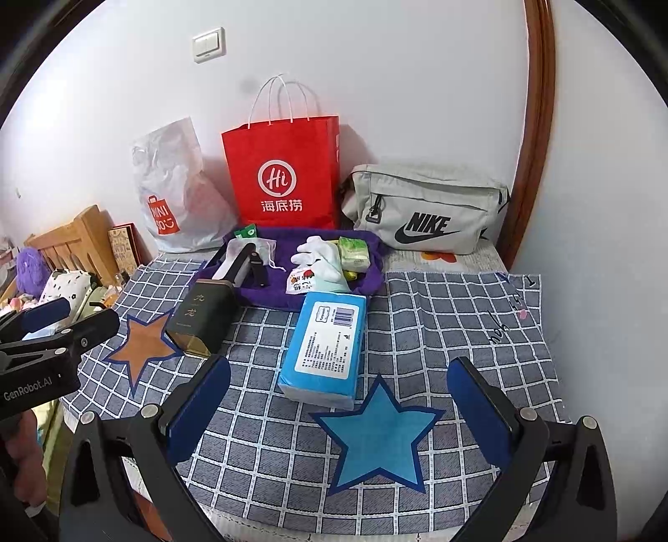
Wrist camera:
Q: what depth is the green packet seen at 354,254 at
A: 47 cm
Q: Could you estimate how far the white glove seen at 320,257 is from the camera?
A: 45 cm
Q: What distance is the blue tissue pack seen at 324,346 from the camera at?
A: 31 cm
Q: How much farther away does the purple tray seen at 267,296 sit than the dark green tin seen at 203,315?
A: 7 cm
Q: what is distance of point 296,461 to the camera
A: 25 cm
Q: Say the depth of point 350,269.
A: 46 cm
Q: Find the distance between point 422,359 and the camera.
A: 34 cm
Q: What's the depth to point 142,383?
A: 31 cm
